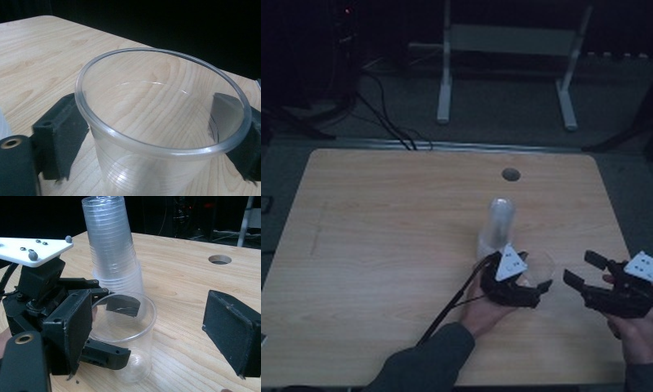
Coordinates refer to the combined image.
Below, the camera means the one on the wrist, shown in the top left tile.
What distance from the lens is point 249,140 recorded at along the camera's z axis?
74mm

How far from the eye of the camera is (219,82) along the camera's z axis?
0.356 ft

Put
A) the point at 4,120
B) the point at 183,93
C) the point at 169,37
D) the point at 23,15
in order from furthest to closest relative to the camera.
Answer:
the point at 23,15, the point at 169,37, the point at 4,120, the point at 183,93

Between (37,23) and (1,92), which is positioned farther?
(37,23)

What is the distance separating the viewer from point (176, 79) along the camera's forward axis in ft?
0.447

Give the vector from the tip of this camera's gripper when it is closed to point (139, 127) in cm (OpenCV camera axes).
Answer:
(-0.1, 2.2, 6.6)

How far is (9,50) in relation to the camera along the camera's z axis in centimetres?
28.6

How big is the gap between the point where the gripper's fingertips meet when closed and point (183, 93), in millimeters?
43

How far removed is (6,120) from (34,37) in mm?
218

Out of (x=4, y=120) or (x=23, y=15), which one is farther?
(x=23, y=15)

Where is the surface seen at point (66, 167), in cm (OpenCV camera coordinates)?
(-2.8, 3.0, 7.7)

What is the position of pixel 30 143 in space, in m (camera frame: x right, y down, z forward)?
(-0.036, 0.017, 0.065)

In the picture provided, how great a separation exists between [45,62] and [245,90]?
11.68 inches

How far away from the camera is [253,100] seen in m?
0.235

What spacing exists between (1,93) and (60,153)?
180mm

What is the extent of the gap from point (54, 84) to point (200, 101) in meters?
0.176

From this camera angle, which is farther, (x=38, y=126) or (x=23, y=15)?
(x=23, y=15)

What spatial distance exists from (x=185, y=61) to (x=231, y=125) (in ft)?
0.190

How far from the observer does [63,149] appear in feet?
0.239

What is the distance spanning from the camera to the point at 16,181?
0.155 feet

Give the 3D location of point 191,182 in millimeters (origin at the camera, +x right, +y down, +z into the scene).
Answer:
(48, 66, 138)

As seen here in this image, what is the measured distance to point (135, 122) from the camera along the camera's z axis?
0.184 meters

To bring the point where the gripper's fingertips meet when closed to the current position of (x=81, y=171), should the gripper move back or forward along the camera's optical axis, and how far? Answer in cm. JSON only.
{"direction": "forward", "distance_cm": 2.5}

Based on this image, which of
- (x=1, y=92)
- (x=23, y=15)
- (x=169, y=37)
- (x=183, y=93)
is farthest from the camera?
(x=23, y=15)

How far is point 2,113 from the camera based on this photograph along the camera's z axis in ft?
0.583

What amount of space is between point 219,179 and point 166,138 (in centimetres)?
5.5

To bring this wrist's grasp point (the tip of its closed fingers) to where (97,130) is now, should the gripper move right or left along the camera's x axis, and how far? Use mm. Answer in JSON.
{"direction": "left", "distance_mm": 23}
